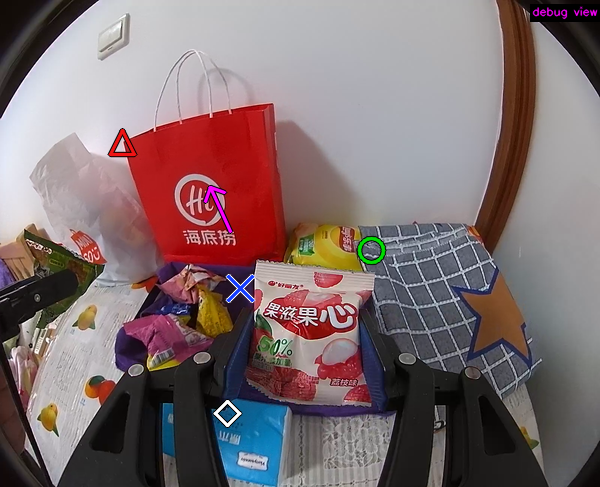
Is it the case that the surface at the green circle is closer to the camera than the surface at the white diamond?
No

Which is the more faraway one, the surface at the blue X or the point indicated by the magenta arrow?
My answer is the surface at the blue X.

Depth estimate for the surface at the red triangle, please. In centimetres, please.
The surface at the red triangle sits about 31.8 cm away.

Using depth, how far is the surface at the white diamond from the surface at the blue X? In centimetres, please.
Close to 21.9 cm.

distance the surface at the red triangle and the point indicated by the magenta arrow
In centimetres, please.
Somewhere around 27.9 cm.

